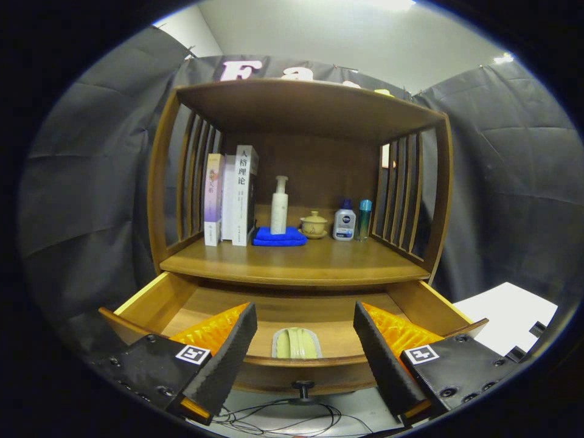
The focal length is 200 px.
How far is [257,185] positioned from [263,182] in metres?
0.02

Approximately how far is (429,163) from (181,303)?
1387 mm

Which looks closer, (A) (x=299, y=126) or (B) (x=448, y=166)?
(B) (x=448, y=166)

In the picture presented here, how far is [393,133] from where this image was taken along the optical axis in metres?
0.45

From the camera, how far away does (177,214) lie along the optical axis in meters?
0.39

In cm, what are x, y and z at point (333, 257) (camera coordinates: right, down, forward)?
(9.1, 9.7, 43.1)

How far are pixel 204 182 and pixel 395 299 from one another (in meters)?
0.58

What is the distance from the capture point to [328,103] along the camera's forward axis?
340 millimetres

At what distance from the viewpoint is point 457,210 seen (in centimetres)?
85.0

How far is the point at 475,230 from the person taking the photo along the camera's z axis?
31.27 inches

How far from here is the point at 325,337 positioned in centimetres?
28.1

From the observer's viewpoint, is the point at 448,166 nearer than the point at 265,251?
Yes

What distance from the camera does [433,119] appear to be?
0.975ft

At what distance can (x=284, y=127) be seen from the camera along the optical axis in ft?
1.73

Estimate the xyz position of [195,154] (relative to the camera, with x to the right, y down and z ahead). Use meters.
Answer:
(-0.233, -0.177, 0.417)

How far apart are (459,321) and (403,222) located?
1.043 ft

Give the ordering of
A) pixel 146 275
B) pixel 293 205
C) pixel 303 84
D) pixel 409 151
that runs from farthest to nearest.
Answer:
1. pixel 146 275
2. pixel 293 205
3. pixel 409 151
4. pixel 303 84

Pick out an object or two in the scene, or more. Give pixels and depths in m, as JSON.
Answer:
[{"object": "drawer", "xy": [159, 301], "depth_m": 0.259}, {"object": "lid", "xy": [314, 218], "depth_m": 0.573}, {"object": "countertop", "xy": [305, 264], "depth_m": 0.379}, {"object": "folded blue cloth", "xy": [279, 237], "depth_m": 0.491}, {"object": "tall white pump bottle", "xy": [279, 207], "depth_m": 0.536}, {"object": "big wooden cabinet", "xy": [305, 182], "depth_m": 0.631}]
